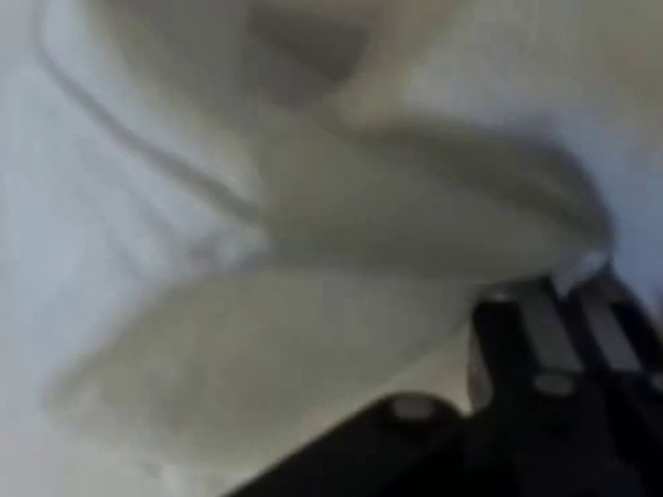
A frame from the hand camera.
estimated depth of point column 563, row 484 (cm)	10.0
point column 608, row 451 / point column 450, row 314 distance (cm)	6.1
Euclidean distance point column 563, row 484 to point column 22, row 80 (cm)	13.0
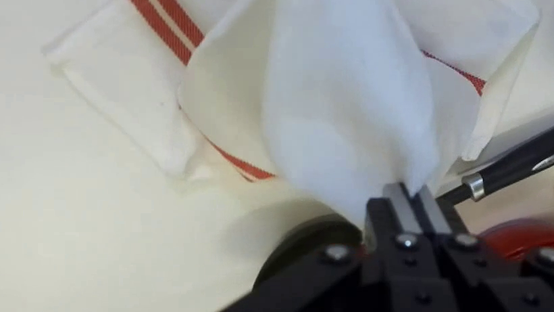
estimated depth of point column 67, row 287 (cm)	48.5
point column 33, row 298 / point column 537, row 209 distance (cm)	49.6
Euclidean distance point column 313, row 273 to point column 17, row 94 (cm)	31.7
